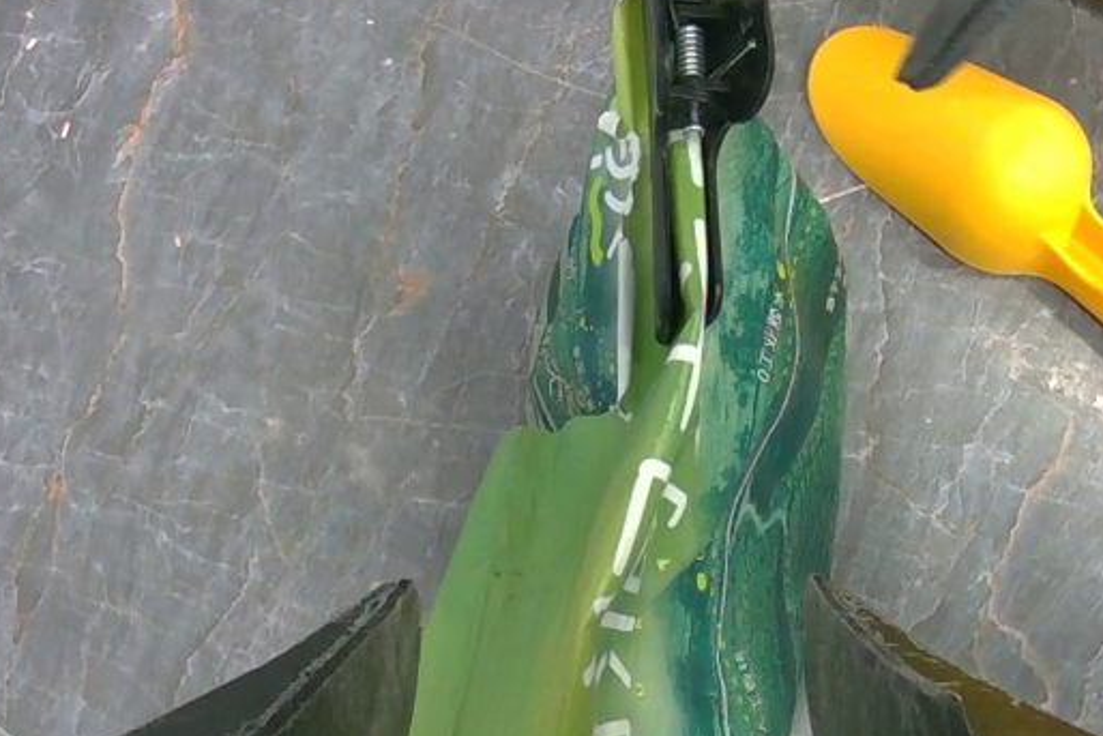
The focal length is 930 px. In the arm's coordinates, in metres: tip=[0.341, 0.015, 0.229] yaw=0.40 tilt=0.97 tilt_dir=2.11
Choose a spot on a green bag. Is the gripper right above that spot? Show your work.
Green bag: pixel (610, 674)
Where the gripper would land: (657, 593)
Offset right in the image ≈ -0.008 m
Offset up in the image ≈ -0.016 m
Image right, in the arm's axes = (cos(yaw), sin(yaw)) = (cos(0.40), sin(0.40)) = (0.921, 0.389)
Image up, in the arm's axes = (-sin(yaw), cos(yaw)) = (-0.389, 0.921)
Move = offset right × image right + offset up × image up = -0.008 × (0.921, 0.389) + (-0.016) × (-0.389, 0.921) = (-0.001, -0.018) m
Goal = tip + move = (0.341, 0.015) + (-0.001, -0.018) = (0.340, -0.003) m
Distance to move = √((-0.001)² + (-0.018)²) = 0.018 m
Lined up (within 0.02 m)? 0.018 < 0.02, so yes
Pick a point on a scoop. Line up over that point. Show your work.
Scoop: pixel (971, 153)
Where the gripper would land: (657, 593)
Offset right in the image ≈ 0.092 m
Offset up in the image ≈ 0.148 m
Image right, in the arm's axes = (cos(yaw), sin(yaw)) = (cos(0.40), sin(0.40)) = (0.921, 0.389)
Image up, in the arm's axes = (-sin(yaw), cos(yaw)) = (-0.389, 0.921)
Move = offset right × image right + offset up × image up = 0.092 × (0.921, 0.389) + 0.148 × (-0.389, 0.921) = (0.027, 0.172) m
Goal = tip + move = (0.341, 0.015) + (0.027, 0.172) = (0.368, 0.187) m
Distance to move = √(0.027² + 0.172²) = 0.174 m
Lined up before moving (within 0.02 m)? 0.174 ≥ 0.02, so no
